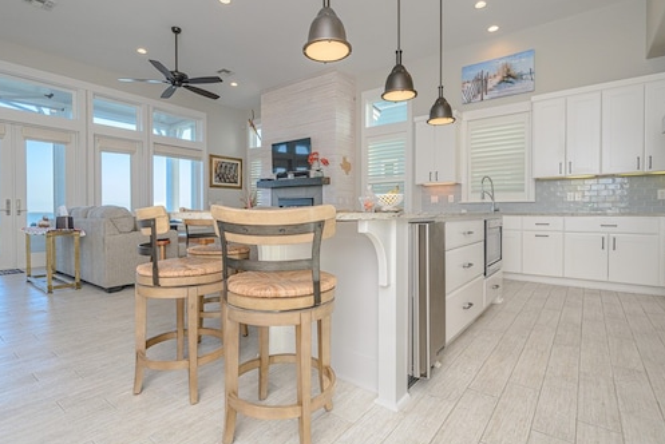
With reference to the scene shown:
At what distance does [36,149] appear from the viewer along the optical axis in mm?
5324

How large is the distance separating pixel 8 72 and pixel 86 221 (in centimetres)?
323

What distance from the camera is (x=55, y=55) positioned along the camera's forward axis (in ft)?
17.6

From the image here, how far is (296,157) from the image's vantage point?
655cm

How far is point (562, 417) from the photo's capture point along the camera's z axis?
1.50m

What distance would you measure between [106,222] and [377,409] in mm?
3504

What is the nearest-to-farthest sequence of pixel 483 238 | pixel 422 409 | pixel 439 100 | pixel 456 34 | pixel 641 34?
pixel 422 409
pixel 483 238
pixel 439 100
pixel 641 34
pixel 456 34

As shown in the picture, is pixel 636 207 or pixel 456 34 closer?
pixel 636 207

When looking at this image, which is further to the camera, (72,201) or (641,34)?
(72,201)

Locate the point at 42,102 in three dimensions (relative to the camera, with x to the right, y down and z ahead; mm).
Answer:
(-4823, -1992, 5329)

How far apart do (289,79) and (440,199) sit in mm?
3761

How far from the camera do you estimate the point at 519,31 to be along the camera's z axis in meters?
4.73

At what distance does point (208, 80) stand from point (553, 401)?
4832 millimetres

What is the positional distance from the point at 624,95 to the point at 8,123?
8379 mm

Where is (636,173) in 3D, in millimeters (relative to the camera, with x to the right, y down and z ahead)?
(3392, -554, 3856)

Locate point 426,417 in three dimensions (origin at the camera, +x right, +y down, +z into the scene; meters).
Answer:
(0.40, 0.85, 1.49)

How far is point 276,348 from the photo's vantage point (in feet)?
6.62

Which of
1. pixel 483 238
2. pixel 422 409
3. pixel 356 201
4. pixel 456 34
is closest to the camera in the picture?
pixel 422 409

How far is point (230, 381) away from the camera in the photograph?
127 cm

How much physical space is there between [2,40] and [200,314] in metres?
5.97

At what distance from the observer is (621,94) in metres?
3.87

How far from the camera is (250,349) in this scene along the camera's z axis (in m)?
2.19

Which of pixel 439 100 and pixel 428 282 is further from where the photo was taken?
pixel 439 100
